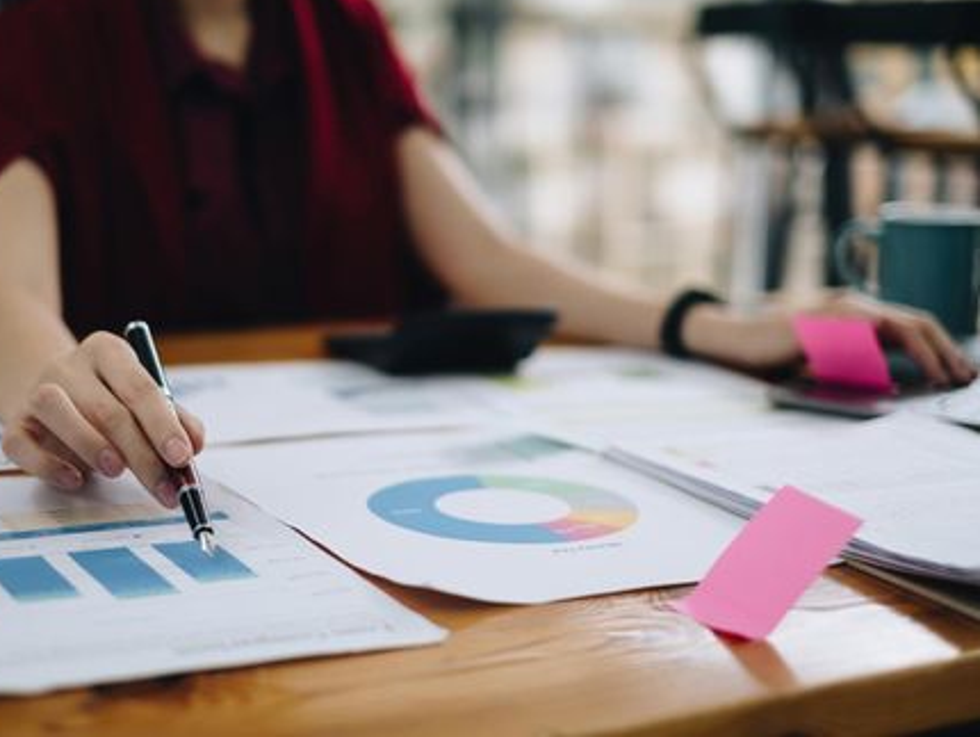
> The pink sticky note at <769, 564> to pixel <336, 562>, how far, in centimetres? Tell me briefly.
Pixel <336, 562> lies at a distance from the pink sticky note at <769, 564> of about 18.4 cm.
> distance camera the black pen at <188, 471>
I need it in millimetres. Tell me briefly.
In camera coordinates, the black pen at <188, 471> has a depth of 964 mm.
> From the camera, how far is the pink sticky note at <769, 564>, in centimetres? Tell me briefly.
From the lens, the pink sticky note at <769, 564> is about 89.9 cm away.
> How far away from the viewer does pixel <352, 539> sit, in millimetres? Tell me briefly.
The camera is separated from pixel <352, 539> by 942 mm.
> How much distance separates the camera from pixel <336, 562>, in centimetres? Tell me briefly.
The distance from the camera to pixel <336, 562> is 91.5 cm.
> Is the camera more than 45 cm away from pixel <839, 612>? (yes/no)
Yes.
